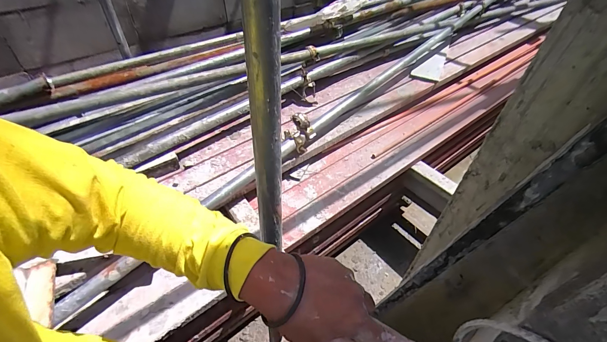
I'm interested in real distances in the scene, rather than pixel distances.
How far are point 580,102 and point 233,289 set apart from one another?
0.451m

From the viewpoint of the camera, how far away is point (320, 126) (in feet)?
4.141

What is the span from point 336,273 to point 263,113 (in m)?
0.245

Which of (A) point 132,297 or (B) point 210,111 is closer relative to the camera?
(A) point 132,297

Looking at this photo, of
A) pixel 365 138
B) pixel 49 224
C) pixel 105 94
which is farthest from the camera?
pixel 365 138

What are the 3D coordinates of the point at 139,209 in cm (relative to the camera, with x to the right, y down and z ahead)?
(-17.6, 4.1, 32.9)

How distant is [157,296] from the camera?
0.950m

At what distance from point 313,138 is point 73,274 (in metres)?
0.901

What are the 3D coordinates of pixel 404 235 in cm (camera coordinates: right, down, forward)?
(53.5, 34.2, 162.6)

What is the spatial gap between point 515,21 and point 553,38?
90.01 inches

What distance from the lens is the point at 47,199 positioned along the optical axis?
0.795ft

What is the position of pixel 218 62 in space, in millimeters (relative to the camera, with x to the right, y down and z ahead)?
(-376, -481, 1362)

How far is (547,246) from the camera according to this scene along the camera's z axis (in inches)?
19.04

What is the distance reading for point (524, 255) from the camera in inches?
20.81

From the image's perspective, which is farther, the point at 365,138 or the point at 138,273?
the point at 365,138

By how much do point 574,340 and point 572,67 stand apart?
30.0 cm

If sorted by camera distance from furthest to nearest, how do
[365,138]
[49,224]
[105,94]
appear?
[365,138] > [105,94] > [49,224]

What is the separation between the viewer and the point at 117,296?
3.076 ft

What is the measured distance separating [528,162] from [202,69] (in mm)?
1208

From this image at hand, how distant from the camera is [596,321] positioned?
0.280m

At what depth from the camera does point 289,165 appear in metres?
1.256

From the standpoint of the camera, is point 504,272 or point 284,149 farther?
point 284,149

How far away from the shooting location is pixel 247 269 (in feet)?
0.961
